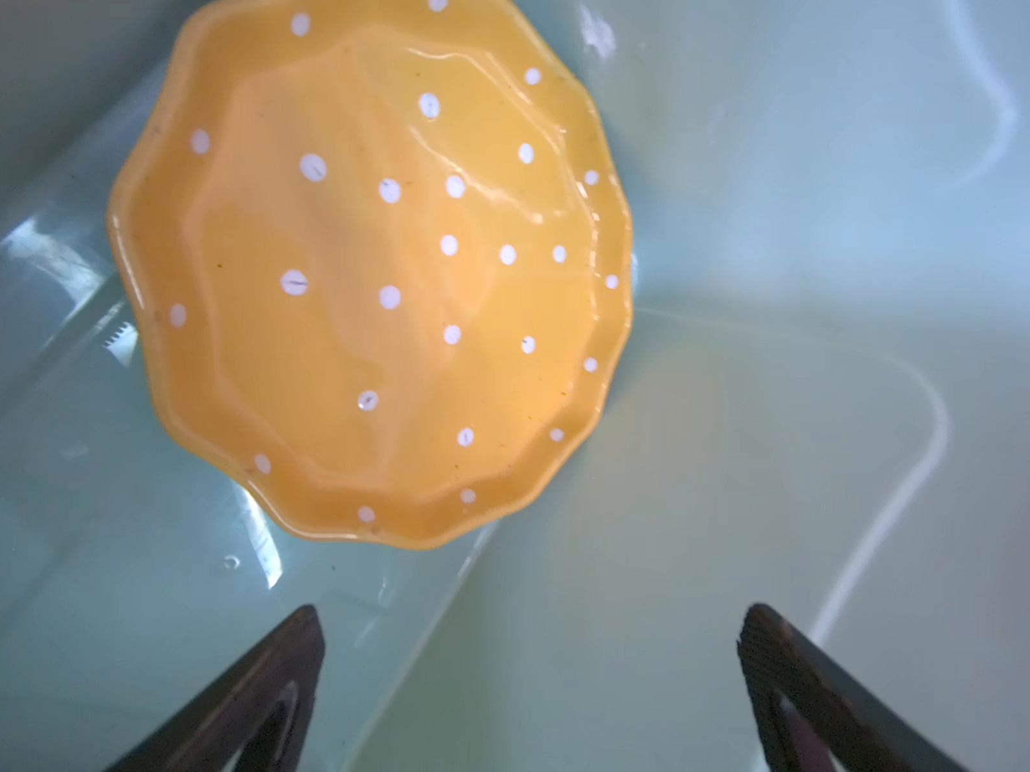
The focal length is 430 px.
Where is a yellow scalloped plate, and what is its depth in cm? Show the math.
Position in the image: (373, 226)
Edges: (122, 274), (629, 274)
Apparent span = 629 - 122 = 507 px
Real span: about 19.3 cm
Distance from the camera = focal length * real span / apparent span = 430 * 19.3 / 507 = 16.4 cm
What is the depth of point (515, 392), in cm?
20.9
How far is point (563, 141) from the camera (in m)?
0.192
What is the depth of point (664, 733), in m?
0.142
